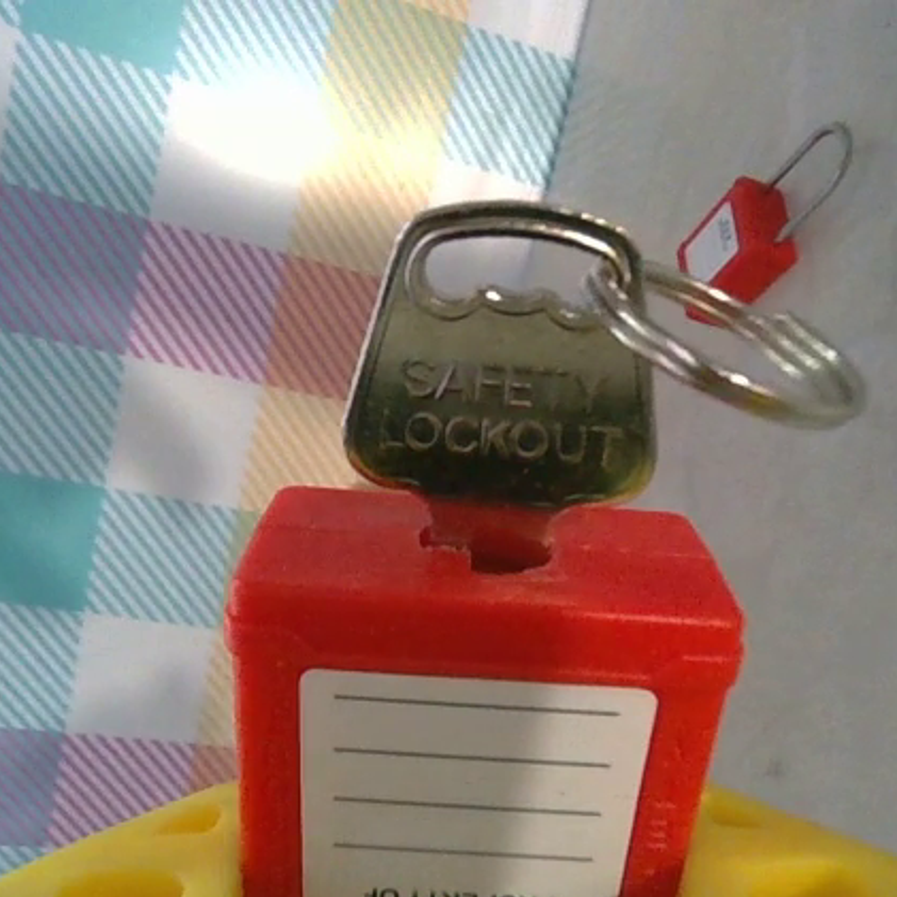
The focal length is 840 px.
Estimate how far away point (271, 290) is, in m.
0.556
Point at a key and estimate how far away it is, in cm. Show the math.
Position in the image: (493, 395)
Endpoints: (490, 504), (531, 202)
Size in pixels = √((531 − 490)² + (504 − 202)²) = 305 px
Physical size ≈ 2.2 cm
Distance from the camera = focal length × physical size ÷ size in pixels = 840 × 2.2 ÷ 305 = 6.1 cm
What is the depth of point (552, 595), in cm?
6.1
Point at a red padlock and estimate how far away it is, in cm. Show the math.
Position in the image: (740, 250)
Endpoints: (739, 177), (797, 227)
Size in pixels = √((797 − 739)² + (227 − 177)²) = 77 px
Physical size ≈ 3.1 cm
Distance from the camera = focal length × physical size ÷ size in pixels = 840 × 3.1 ÷ 77 = 33.8 cm
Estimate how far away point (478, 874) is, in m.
0.069
